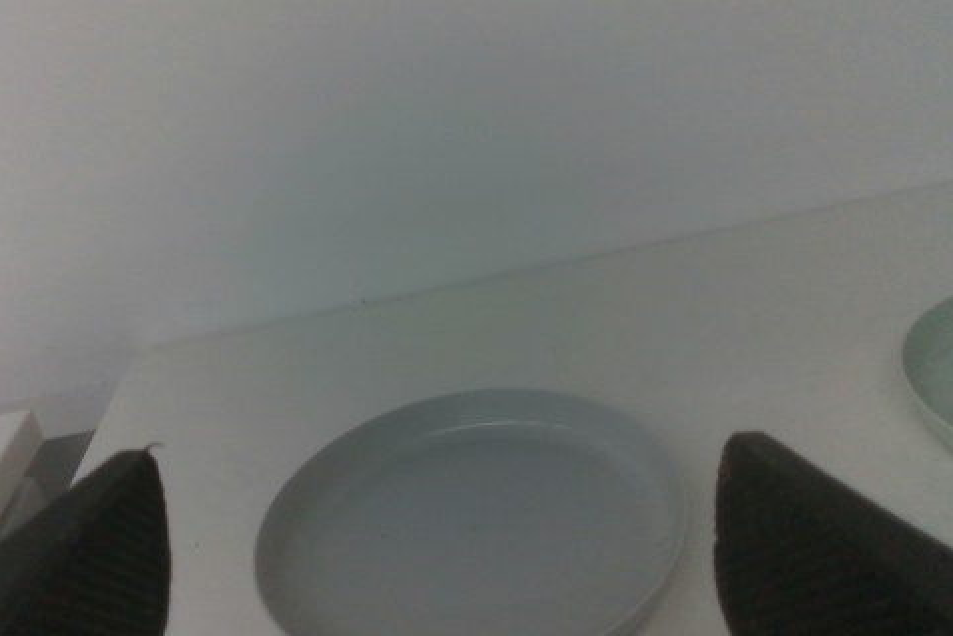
Teleop check — nudging the hand 0.37 metres forward, would it still be short of the light grey bowl seen at x=481, y=519? Answer yes or no. Answer: No.
left/right distance from the fingertips to the light grey bowl seen at x=481, y=519
Use meters. Answer: 0.028 metres right.
